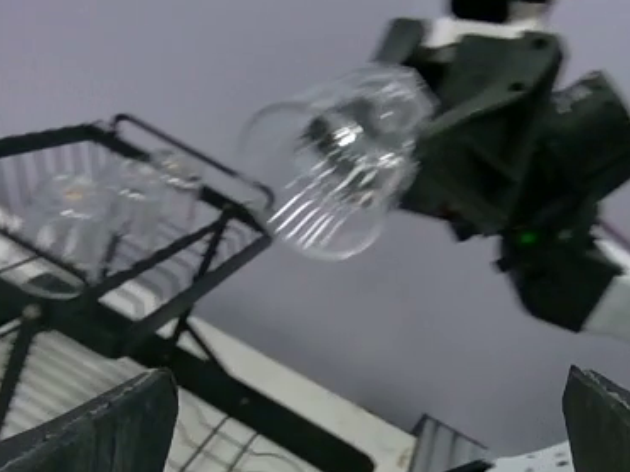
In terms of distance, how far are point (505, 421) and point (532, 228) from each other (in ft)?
1.71

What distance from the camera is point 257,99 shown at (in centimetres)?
84.4

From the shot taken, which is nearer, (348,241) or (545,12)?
(348,241)

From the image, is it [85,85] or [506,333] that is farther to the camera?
[85,85]

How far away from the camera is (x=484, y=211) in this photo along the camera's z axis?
0.31 meters

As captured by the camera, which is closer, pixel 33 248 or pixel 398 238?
pixel 33 248

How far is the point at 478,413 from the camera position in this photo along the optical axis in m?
0.87

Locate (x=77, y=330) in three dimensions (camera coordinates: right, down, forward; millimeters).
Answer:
(-135, 55, 395)

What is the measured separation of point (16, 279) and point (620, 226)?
63.1 cm

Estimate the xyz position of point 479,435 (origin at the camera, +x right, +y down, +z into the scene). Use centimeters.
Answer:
(22.7, 27.6, 87.7)

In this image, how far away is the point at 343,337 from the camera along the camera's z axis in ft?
2.94

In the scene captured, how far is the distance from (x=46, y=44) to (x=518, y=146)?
2.491 ft

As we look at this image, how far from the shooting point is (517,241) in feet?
1.39

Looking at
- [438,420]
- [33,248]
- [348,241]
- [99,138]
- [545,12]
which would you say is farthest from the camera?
[438,420]

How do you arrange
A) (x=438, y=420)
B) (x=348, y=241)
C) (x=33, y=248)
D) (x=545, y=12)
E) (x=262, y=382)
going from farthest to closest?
(x=438, y=420)
(x=262, y=382)
(x=33, y=248)
(x=545, y=12)
(x=348, y=241)

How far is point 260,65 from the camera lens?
0.83 m

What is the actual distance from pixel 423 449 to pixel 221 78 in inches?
20.77

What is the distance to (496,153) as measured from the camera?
0.31 metres

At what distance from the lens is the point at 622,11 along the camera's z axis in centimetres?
68.8

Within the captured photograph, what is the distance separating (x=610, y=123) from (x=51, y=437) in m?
0.37

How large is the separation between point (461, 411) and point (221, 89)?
0.52 meters

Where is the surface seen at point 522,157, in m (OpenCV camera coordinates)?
(0.102, -0.039, 0.320)

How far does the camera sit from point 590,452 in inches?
4.80
